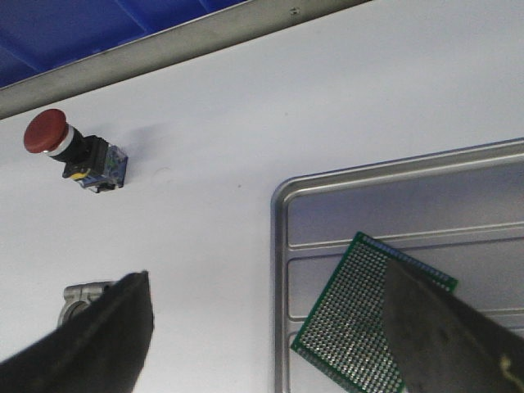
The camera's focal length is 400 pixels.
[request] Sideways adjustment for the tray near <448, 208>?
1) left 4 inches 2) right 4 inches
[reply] 2
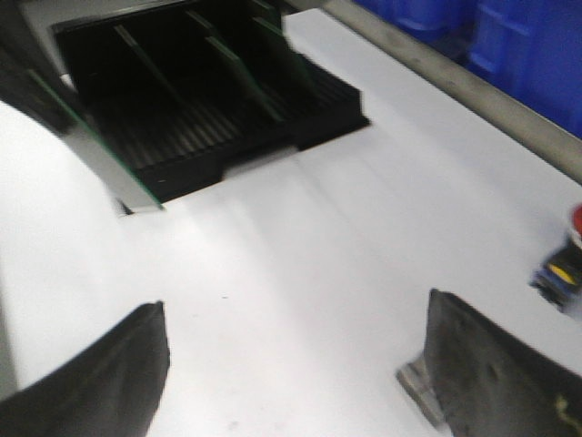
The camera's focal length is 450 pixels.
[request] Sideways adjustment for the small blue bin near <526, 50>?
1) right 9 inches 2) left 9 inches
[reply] 1
